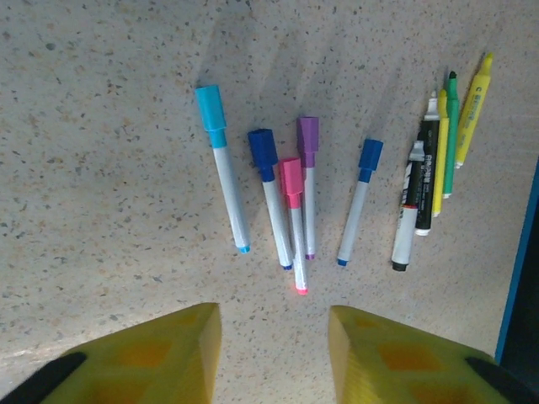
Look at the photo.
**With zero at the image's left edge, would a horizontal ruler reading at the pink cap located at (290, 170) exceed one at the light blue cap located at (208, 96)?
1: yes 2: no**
1

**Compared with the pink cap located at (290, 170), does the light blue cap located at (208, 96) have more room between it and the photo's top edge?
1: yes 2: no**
2

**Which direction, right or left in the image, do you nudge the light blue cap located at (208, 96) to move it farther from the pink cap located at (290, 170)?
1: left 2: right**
1

